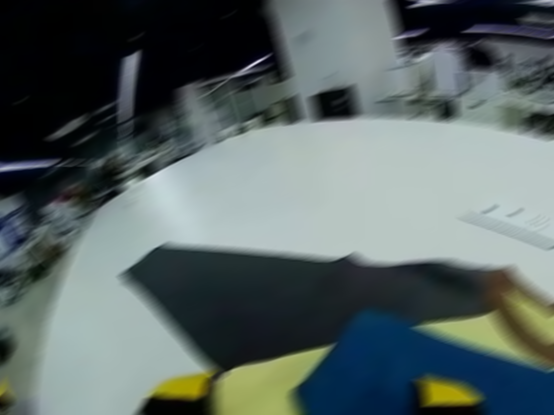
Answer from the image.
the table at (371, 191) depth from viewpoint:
14.0 inches
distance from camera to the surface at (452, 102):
64.5 inches
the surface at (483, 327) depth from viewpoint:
4.6 inches
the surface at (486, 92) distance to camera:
55.7 inches
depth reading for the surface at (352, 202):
13.4 inches
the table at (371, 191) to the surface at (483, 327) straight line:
10.1 inches
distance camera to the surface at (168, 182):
37.2 inches
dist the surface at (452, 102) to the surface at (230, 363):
87.8 inches
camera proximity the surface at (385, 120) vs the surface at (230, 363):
the surface at (230, 363)
